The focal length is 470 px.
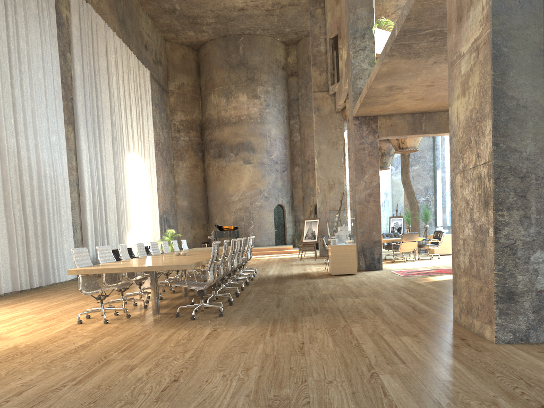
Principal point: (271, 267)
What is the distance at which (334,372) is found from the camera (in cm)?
361

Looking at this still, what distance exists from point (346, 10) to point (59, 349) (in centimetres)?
1101

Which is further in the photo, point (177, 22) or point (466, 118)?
point (177, 22)

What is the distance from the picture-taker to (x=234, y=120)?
81.9ft

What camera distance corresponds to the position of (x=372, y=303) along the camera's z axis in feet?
22.4

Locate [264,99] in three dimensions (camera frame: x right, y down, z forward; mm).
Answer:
(-385, -8997, 25073)

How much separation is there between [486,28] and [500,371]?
294 centimetres

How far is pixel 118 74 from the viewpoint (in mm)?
17287

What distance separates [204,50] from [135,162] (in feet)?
34.6

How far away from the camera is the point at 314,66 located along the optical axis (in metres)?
18.4

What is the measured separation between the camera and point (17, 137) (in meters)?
10.7

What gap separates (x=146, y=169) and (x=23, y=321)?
46.7ft

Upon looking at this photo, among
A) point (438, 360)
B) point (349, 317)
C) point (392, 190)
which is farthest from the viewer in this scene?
point (392, 190)

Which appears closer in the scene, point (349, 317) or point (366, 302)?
point (349, 317)

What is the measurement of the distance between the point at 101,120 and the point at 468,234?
1399 centimetres

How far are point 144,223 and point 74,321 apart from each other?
13.4 m

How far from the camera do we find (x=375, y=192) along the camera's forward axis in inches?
461

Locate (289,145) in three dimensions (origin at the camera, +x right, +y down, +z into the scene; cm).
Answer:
(101, -691, 2658)

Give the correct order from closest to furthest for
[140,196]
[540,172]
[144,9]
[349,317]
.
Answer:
[540,172], [349,317], [140,196], [144,9]

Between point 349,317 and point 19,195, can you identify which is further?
point 19,195

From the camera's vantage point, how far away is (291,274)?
1183 centimetres

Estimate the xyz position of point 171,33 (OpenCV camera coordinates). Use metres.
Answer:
(-5.17, -12.04, 24.09)

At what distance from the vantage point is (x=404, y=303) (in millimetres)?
6642
